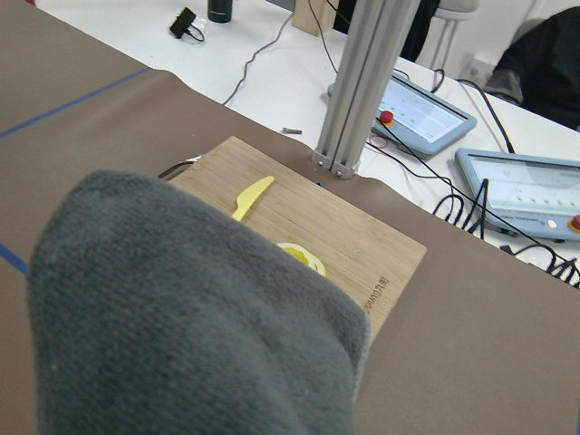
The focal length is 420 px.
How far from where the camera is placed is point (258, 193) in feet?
1.830

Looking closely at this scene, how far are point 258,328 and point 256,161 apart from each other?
0.503 meters

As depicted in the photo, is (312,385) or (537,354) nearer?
(312,385)

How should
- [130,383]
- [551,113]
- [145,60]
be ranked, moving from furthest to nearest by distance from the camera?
[551,113] > [145,60] > [130,383]

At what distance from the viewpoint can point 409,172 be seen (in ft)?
2.770

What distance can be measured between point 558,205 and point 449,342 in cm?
49.8

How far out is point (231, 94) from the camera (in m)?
0.944

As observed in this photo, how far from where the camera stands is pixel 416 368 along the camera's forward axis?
1.459 feet

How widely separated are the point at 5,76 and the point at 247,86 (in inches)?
18.79

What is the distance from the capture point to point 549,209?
79.0 cm

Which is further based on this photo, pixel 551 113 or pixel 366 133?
pixel 551 113

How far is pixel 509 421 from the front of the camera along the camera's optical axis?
0.422m

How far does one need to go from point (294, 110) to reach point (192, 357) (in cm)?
88.0

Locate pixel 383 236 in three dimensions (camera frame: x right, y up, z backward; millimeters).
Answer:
(121, -27, -548)

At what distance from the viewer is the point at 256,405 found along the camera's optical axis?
0.333 feet

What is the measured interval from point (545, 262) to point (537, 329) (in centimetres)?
23.0

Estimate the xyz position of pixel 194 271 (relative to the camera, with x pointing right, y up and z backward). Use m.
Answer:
(-0.028, -0.016, -0.121)

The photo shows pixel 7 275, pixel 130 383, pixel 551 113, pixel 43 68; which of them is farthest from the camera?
pixel 551 113

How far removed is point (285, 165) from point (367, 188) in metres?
0.128

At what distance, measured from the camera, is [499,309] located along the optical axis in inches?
20.34

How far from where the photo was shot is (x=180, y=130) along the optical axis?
655 mm

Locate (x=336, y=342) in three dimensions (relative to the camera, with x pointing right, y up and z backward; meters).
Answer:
(0.015, -0.042, -0.140)

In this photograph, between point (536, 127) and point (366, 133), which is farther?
point (536, 127)
